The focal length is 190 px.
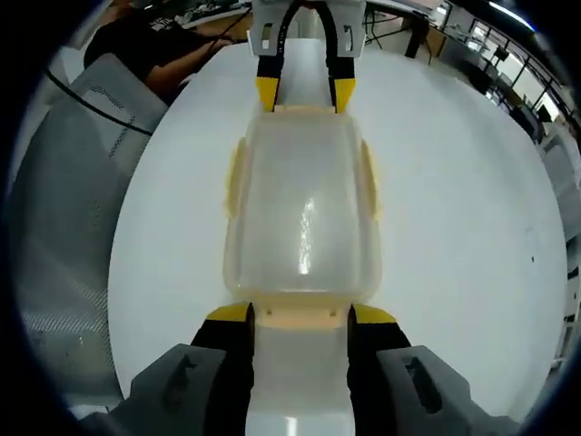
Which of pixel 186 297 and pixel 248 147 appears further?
pixel 248 147

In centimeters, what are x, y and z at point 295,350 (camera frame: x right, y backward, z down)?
(-0.2, -11.2, 8.9)

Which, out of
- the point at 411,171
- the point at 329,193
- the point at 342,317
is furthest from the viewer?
the point at 411,171

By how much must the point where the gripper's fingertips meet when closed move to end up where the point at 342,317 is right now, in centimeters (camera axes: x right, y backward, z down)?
(1.8, 1.7, 0.6)

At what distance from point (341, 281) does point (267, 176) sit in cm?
9.4

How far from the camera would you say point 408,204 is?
0.486ft

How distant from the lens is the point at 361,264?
12.6 cm

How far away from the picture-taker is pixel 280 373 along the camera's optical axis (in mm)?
106

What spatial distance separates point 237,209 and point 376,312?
116 millimetres

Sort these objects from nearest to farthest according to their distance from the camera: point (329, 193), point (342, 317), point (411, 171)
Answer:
point (342, 317)
point (329, 193)
point (411, 171)

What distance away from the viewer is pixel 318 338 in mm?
114

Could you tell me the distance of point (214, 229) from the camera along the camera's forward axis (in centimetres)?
14.2

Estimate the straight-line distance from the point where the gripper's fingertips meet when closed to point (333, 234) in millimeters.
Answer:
48

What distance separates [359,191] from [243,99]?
17.9 centimetres

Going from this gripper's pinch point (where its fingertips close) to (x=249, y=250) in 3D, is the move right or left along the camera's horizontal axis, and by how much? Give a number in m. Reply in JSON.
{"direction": "left", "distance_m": 0.044}

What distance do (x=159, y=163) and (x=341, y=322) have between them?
0.761 feet

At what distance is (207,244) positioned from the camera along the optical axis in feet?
0.45

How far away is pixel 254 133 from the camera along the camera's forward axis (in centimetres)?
16.2

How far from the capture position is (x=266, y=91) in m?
0.15

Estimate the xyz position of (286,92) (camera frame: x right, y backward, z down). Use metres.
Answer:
(-0.014, -0.199, -0.160)

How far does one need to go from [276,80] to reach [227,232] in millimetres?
139

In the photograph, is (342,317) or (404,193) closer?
(342,317)

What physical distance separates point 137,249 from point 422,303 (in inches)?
10.08

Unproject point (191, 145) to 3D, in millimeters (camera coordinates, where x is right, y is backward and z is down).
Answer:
(-114, -172, -82)

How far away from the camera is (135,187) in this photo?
158mm

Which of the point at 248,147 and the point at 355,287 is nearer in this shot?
the point at 355,287

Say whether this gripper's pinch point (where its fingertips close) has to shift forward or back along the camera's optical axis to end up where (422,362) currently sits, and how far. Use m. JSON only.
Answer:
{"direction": "back", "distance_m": 0.082}
